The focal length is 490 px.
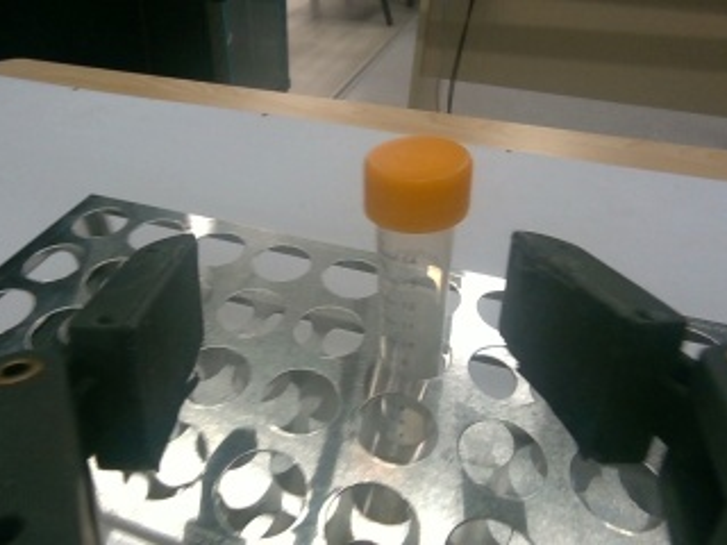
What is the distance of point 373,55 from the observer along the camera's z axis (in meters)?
2.75

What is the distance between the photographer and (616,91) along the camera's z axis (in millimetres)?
1365

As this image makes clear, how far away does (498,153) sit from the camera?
0.38 meters

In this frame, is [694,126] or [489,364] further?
[694,126]

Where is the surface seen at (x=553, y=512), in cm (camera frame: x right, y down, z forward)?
(3.7, 4.8, 10.1)

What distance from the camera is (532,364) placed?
100 mm

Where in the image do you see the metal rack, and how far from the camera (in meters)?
(7,328), 0.131 meters

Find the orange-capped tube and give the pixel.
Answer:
(414,266)

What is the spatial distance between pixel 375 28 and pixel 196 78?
207.6 cm

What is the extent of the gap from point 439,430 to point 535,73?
4.861 ft

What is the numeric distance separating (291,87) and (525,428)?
2404 mm

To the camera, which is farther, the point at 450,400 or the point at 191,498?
the point at 450,400

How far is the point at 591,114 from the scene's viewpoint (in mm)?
2128

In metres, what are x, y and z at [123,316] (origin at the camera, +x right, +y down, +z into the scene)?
(-0.035, 0.007, 0.070)

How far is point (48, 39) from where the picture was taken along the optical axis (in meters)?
1.08

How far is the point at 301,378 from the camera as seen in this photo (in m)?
0.12

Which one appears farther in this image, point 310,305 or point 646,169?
point 646,169

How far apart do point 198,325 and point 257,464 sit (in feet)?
0.11

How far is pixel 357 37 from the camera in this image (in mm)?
2984
